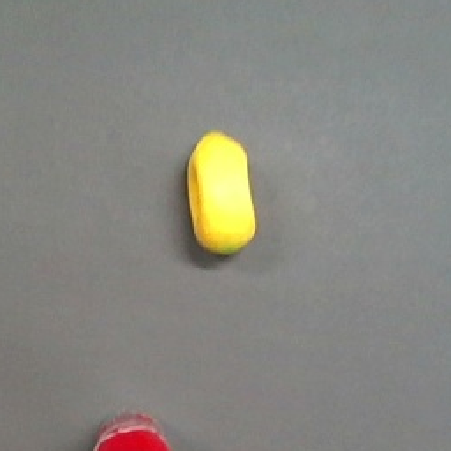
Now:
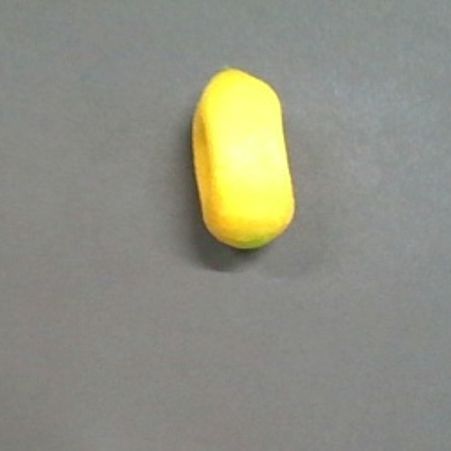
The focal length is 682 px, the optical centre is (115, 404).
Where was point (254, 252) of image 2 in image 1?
[228, 257]
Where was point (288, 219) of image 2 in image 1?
[251, 234]
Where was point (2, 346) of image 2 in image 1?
[52, 321]
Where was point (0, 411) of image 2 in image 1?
[51, 367]
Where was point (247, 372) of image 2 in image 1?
[224, 340]
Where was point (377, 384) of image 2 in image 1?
[315, 349]
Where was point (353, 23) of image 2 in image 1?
[297, 99]
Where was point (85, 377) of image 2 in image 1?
[111, 343]
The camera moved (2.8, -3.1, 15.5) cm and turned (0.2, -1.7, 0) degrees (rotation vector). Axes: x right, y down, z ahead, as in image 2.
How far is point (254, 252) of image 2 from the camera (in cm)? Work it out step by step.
Same point in image 1: (228, 257)
Lens distortion: small
With the camera's turn undone = (228, 257) rotated by (-0.2, 1.7, 0) degrees = (249, 259)
Shift in y = 259 − 252 = 7 px, too small to triangulate
Depth by eye ≈ 36.0 cm
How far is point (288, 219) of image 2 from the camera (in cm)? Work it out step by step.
Same point in image 1: (251, 234)
Lens distortion: small
With the camera's turn undone = (251, 234) rotated by (-0.2, 1.7, 0) degrees = (272, 235)
Shift in x = 272 − 288 = -16 px
Pixels from centre = 272 − 115 = 157 px
Depth = (focal length × move right − pixels from centre × move ahead) / shift = (682 × 2.8 − 157 × 15.5) / (-16) = (1909.6 − 2433.5) / (-16) = -523.9 / (-16) = 32.7 cm
